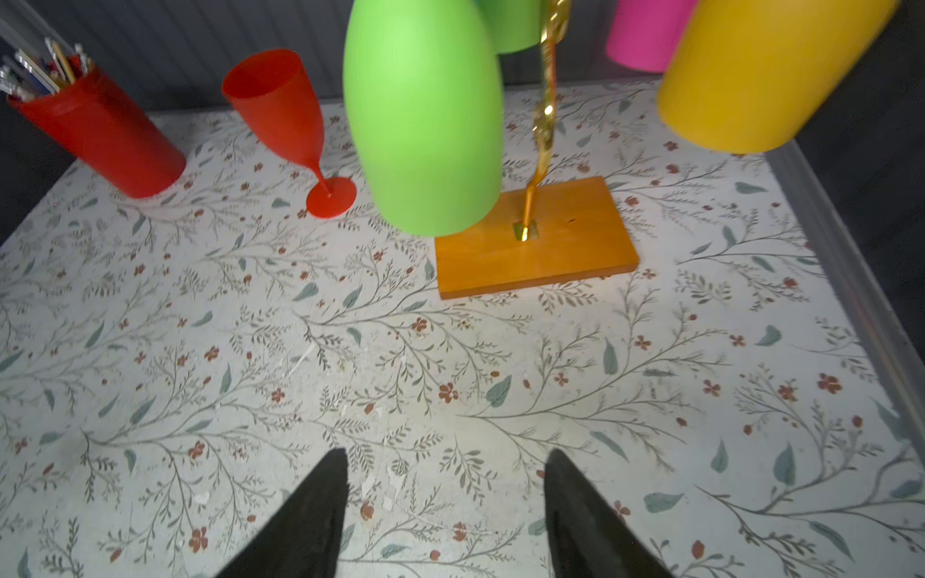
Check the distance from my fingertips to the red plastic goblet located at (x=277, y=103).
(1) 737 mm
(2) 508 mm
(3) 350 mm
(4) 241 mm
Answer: 3
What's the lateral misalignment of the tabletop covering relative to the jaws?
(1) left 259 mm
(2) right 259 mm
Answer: 1
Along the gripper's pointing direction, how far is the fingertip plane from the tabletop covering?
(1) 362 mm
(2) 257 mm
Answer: 2
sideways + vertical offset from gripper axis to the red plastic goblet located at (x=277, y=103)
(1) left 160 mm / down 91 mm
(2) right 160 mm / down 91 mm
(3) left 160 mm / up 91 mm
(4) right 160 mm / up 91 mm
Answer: 3
